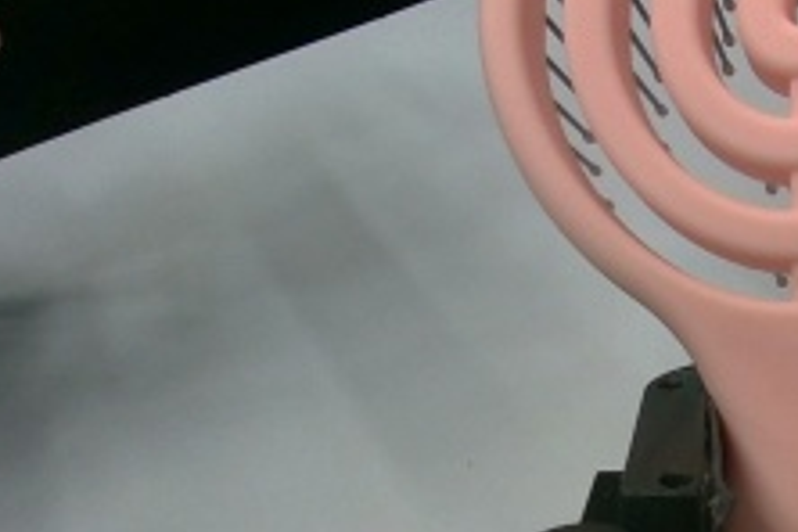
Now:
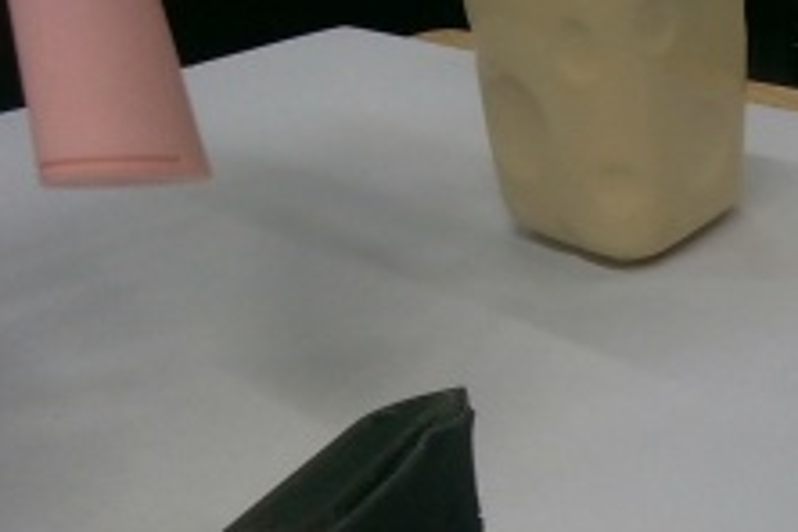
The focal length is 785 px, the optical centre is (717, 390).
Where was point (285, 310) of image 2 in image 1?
[676, 354]
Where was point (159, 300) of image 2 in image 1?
[551, 313]
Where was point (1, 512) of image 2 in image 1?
out of view
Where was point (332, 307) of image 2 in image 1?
hidden
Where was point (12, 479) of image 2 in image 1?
out of view
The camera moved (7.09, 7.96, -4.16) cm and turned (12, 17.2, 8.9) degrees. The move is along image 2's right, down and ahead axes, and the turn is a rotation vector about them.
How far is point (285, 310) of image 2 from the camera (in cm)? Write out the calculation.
Same point in image 1: (676, 354)
Lens distortion: small
With the camera's turn undone = (676, 354) rotated by (-12, -17.2, -8.9) degrees = (434, 550)
Shift in y = 550 - 310 = 240 px
Pixels from centre = 550 - 390 = 160 px
Depth = (focal length * move down - pixels from centre * move ahead) / shift = (785 * 7.96 - 160 * (-4.16)) / 240 = (6248.6 - (-665.6)) / 240 = 6914.2 / 240 = 28.8 cm
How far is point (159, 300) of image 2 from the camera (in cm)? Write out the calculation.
Same point in image 1: (551, 313)
Lens distortion: small
With the camera's turn undone = (551, 313) rotated by (-12, -17.2, -8.9) degrees = (280, 530)
Shift in y = 530 - 300 = 230 px
Pixels from centre = 530 - 390 = 140 px
Depth = (focal length * move down - pixels from centre * move ahead) / shift = (785 * 7.96 - 140 * (-4.16)) / 230 = (6248.6 - (-582.4)) / 230 = 6831 / 230 = 29.7 cm
